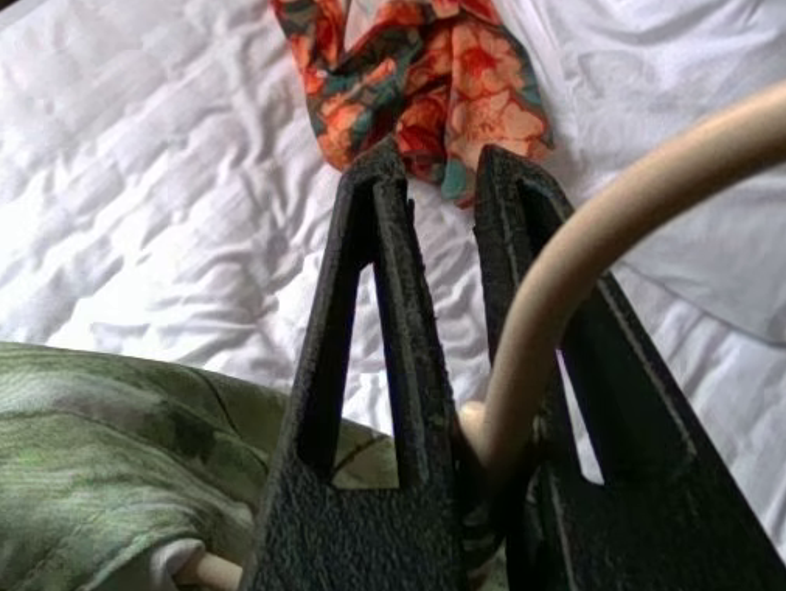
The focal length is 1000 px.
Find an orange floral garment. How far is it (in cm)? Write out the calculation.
Pixel: (432, 84)
Endpoints: (308, 101), (491, 5)
Size in pixels = sqrt((491 - 308)^2 + (101 - 5)^2) = 207 px
Actual size: about 22.5 cm
Distance from the camera = focal length * actual size / size in pixels = 1000 * 22.5 / 207 = 108.7 cm
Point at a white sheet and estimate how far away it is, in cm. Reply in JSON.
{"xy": [59, 190], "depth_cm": 98.1}
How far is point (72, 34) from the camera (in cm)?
110.0
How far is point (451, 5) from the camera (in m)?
1.066
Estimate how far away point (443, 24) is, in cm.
105.2
